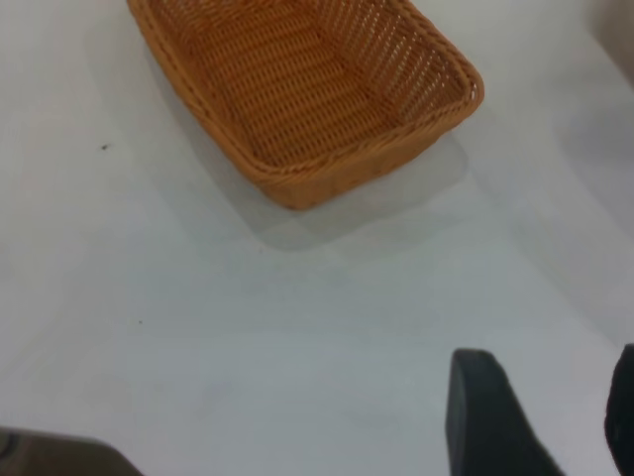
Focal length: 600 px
Input: farther from camera: the spot at (531, 446) than the spot at (405, 43)?
a) Yes
b) No
Output: b)
Input: How far does the camera sit from the spot at (75, 319)?
a) 44.3 cm
b) 91.4 cm
Output: a)
Input: In terms of depth, which comes first from the camera: the spot at (280, 212) or the spot at (204, 400)?
a) the spot at (204, 400)
b) the spot at (280, 212)
Output: a)
Input: Out of the spot at (299, 182) and the spot at (160, 241), which one is the farther away?
a) the spot at (160, 241)
b) the spot at (299, 182)
Output: a)
